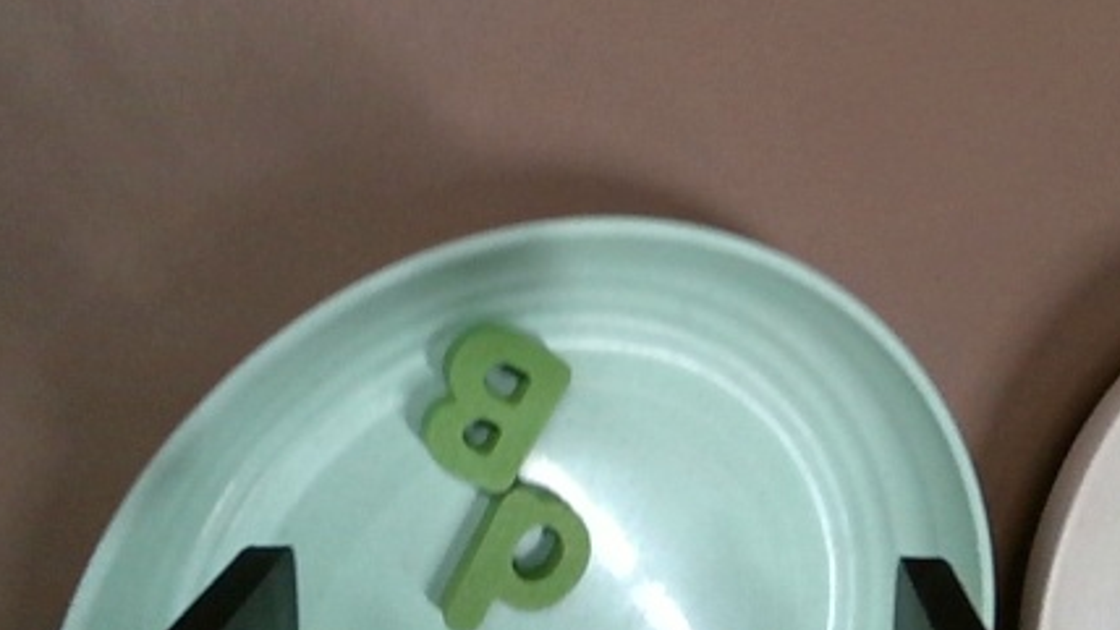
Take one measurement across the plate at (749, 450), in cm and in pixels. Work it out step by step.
True size ≈ 18.3 cm
Edge pixels: (108, 528), (985, 528)
Size in pixels = 985 - 108 = 877 px
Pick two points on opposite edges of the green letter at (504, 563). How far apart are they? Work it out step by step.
True size ≈ 2.3 cm
Edge pixels: (468, 544), (563, 595)
Size in pixels = √((563 - 468)² + (595 - 544)²) = 108 px
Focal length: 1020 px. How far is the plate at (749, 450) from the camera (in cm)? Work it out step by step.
Depth = focal length · true size / size in pixels = 1020 · 18.3 / 877 = 21.3 cm
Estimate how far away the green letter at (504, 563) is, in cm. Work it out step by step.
Depth = focal length · true size / size in pixels = 1020 · 2.3 / 108 = 21.7 cm
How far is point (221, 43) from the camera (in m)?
0.194
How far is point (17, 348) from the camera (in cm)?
18.5
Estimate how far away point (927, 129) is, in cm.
25.5
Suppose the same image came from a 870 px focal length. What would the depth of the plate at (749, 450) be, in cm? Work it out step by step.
Depth = focal length · true size / size in pixels = 870 · 18.3 / 877 = 18.2 cm
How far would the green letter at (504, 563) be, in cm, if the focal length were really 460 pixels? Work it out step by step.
Depth = focal length · true size / size in pixels = 460 · 2.3 / 108 = 9.8 cm
